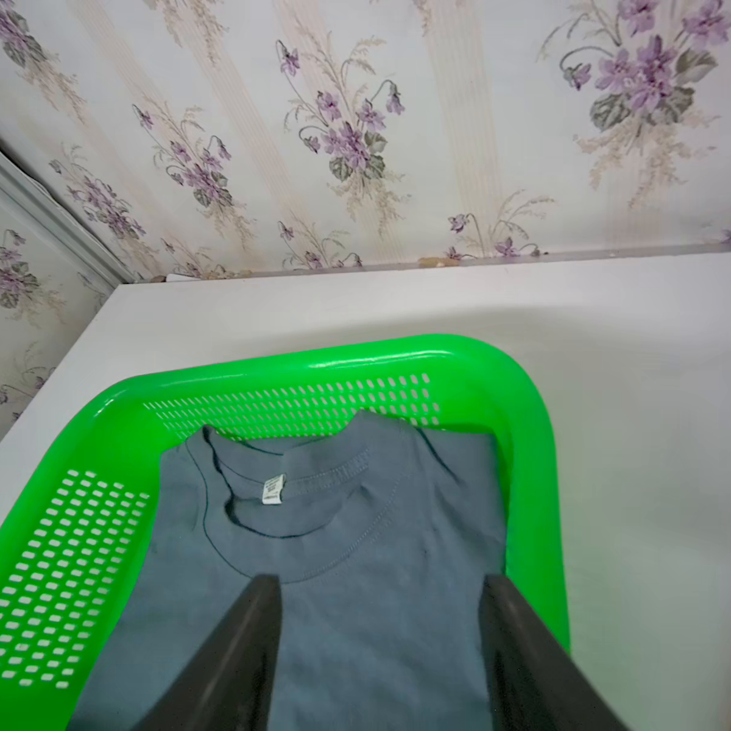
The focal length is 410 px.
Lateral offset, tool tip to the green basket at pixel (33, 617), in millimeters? 241 millimeters to the left.
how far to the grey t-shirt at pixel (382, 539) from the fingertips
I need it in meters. 0.169 meters.
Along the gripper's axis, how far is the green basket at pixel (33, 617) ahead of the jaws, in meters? 0.119 meters.
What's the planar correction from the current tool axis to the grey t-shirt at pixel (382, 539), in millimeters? 5 millimeters to the right and 118 millimeters down.
